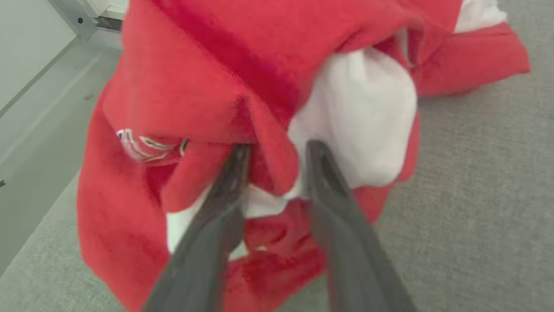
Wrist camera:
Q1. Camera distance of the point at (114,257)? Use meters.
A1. 0.125 meters

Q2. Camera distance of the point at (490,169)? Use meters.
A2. 0.132 meters

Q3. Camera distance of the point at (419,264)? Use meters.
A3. 0.117 meters

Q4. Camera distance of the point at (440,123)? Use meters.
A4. 0.147 meters

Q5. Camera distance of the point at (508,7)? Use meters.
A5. 0.188 meters

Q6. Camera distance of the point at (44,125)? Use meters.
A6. 0.712 meters

